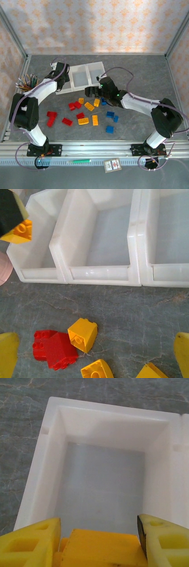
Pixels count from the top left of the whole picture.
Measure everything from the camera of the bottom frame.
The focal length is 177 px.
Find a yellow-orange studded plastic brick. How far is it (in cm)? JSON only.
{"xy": [101, 549], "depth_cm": 6.8}
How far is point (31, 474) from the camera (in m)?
0.136
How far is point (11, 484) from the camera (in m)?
0.209
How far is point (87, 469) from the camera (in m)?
0.217
